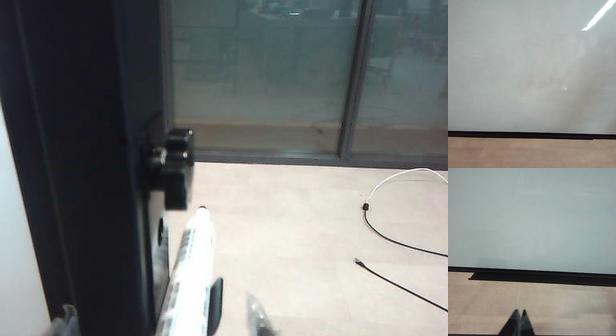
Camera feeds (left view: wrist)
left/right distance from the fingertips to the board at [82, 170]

1.7 centimeters to the left.

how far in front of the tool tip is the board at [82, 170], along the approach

Around 0.7 centimeters.

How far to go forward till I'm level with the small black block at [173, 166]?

Around 1.6 centimeters.

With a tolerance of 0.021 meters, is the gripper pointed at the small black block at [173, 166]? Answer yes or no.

No.

